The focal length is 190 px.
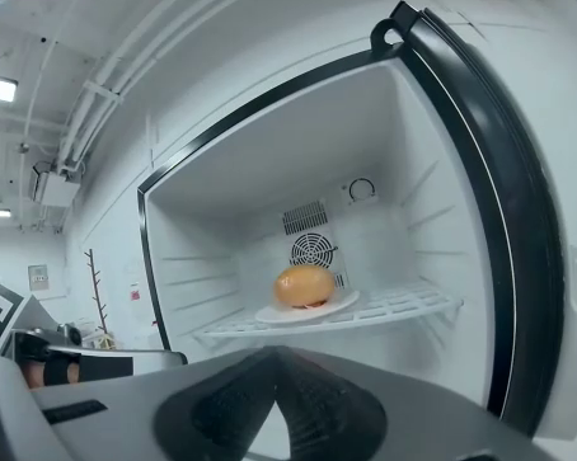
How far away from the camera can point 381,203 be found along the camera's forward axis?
332 millimetres

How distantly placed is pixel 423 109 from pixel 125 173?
7.239 feet

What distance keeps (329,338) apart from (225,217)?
0.343 metres

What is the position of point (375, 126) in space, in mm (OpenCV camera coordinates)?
(113, -137, 229)

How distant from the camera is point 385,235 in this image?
0.326 meters

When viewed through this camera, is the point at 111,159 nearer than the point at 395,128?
No

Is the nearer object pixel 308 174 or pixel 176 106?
pixel 308 174

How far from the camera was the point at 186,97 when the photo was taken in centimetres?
120.2

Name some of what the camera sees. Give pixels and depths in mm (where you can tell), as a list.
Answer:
- round fan grille (312, 248): 369 mm
- food (305, 286)
- white plate (323, 309)
- wire shelf (417, 302)

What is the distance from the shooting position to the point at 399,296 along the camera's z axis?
0.225 m

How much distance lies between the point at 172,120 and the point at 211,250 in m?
1.447

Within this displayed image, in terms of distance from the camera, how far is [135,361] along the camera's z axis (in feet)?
0.291

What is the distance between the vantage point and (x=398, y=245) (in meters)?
0.316

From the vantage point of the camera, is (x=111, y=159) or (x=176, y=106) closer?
(x=176, y=106)

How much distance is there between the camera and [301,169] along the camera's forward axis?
31.4 centimetres

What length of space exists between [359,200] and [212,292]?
0.322 m

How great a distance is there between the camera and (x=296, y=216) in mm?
389

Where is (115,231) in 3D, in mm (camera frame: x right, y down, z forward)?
(-1606, -27, 1414)
